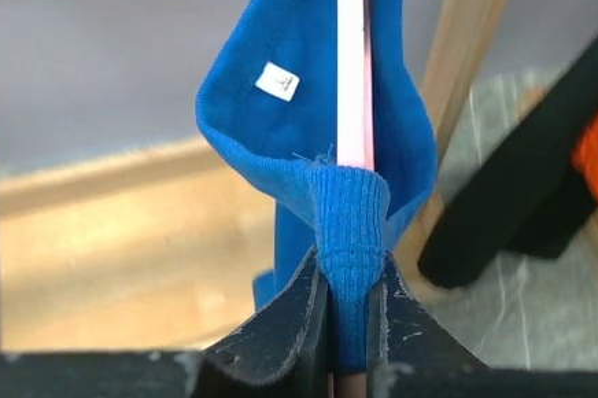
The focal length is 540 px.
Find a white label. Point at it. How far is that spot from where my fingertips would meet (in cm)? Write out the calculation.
Where the fingertips would meet: at (359, 259), depth ≈ 14.9 cm
White label: at (276, 80), depth ≈ 21.0 cm
Ahead = object depth - fingertip depth = 21.0 - 14.9 = 6.1 cm
Right of the fingertips ≈ -3.5 cm
Down from the fingertips ≈ -6.3 cm
Straight-line distance = √(ahead² + right² + down²) = √(6.1² + (-3.5)² + (-6.3)²) = 9.4 cm
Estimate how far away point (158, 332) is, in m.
0.539
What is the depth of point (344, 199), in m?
0.119
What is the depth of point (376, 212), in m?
0.121
